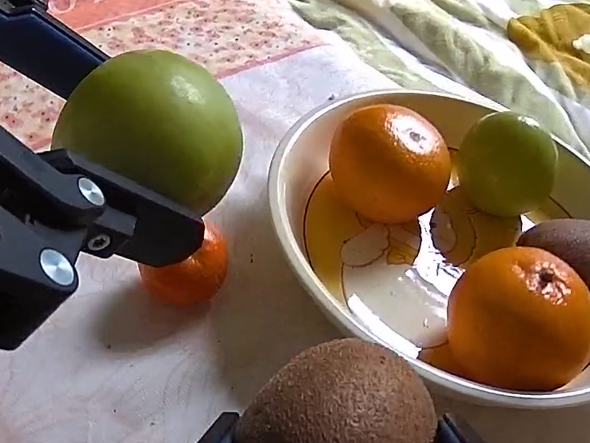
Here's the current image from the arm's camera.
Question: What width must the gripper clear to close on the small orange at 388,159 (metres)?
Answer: 0.058

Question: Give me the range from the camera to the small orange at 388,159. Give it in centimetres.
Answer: 26.1

